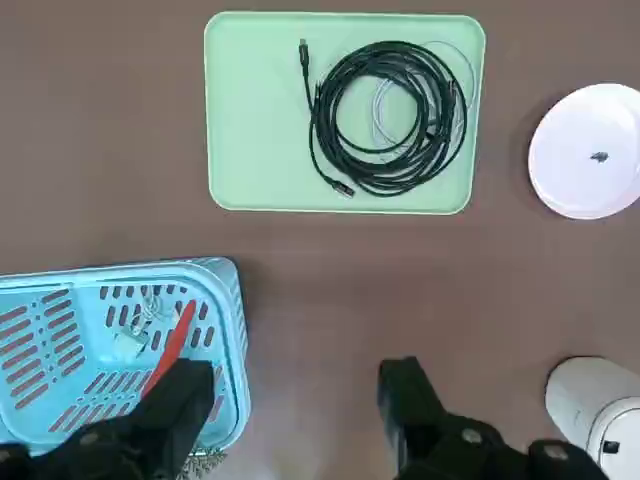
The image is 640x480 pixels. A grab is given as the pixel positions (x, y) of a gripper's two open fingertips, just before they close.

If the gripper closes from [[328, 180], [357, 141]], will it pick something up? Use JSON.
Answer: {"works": true}

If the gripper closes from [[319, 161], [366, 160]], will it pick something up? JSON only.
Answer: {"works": false, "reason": "slips"}

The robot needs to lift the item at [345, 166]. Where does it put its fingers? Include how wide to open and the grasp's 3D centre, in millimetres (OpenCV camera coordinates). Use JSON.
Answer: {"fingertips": [[402, 140], [429, 186]], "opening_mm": 77, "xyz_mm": [133, -115, 551]}

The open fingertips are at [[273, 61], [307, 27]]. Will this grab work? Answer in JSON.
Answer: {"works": false, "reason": "misses"}

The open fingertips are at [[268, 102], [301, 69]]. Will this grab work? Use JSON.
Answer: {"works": false, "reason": "finger_hits_object"}

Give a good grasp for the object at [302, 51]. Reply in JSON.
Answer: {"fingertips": [[293, 70], [316, 68]]}

